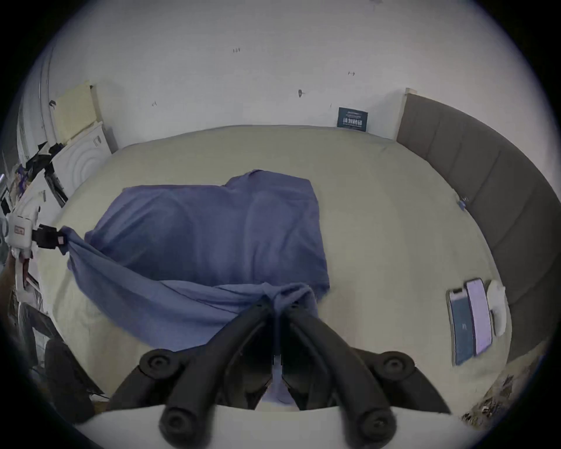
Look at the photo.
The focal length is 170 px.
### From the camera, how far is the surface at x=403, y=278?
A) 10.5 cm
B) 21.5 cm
B) 21.5 cm

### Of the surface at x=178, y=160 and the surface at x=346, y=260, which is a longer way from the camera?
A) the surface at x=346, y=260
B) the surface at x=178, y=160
B) the surface at x=178, y=160

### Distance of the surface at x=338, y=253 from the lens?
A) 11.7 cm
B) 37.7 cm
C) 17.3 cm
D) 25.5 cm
D) 25.5 cm

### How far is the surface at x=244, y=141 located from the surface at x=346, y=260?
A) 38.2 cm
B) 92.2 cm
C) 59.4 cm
C) 59.4 cm

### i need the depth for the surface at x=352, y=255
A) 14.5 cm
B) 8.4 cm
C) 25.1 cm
C) 25.1 cm

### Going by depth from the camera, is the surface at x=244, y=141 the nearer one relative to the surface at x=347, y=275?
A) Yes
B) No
B) No

